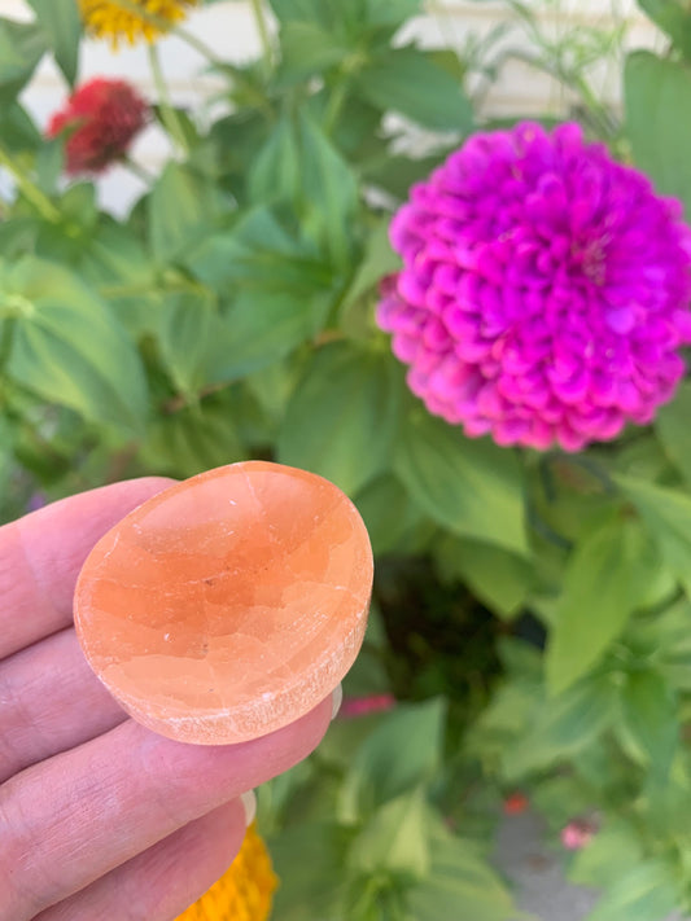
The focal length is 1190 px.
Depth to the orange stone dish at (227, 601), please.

223 millimeters.

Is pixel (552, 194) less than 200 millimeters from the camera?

No.

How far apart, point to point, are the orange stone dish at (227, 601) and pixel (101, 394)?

87 millimeters.

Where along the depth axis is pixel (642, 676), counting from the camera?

322 millimeters.

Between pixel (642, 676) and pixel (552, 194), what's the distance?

135 millimeters.

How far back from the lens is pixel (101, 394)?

288 millimeters.

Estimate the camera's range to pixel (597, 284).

269 millimeters.

